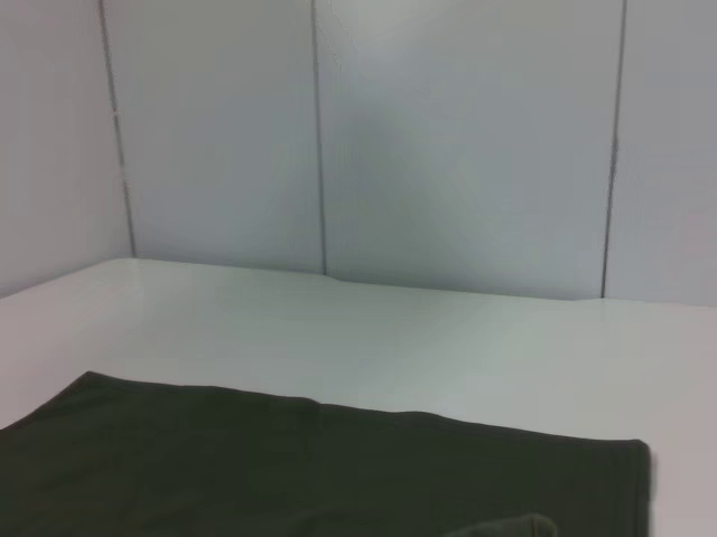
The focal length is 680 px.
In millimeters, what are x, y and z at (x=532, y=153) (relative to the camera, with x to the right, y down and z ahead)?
(209, -146, 848)

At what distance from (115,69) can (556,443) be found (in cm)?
89.8

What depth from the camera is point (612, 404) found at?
59.7cm

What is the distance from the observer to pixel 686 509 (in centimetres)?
45.0

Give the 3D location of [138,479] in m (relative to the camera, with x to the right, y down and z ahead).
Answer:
(-0.167, 0.154, 0.506)

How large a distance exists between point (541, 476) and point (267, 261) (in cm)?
65.2

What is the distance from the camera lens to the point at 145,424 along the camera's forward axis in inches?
23.15

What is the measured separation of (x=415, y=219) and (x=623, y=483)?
524 millimetres

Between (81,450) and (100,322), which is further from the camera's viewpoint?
(100,322)

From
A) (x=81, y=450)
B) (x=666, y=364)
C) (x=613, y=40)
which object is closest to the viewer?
(x=81, y=450)

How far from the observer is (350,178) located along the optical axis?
962 millimetres

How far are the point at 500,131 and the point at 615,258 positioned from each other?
0.700 feet

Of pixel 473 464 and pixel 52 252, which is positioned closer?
pixel 473 464

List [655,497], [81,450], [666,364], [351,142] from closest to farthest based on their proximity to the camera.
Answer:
[655,497] < [81,450] < [666,364] < [351,142]

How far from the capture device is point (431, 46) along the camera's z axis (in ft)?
2.832

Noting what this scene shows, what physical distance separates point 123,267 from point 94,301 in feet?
0.545

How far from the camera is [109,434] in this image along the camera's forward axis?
1.886 feet

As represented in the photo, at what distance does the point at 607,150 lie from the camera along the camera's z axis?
2.666 feet

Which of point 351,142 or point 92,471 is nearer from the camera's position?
point 92,471

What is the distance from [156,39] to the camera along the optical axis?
3.409ft

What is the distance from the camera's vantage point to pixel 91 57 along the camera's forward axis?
3.468ft

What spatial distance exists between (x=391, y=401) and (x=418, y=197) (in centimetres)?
38.3

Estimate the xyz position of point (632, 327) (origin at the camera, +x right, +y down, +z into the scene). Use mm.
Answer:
(302, 64, 773)
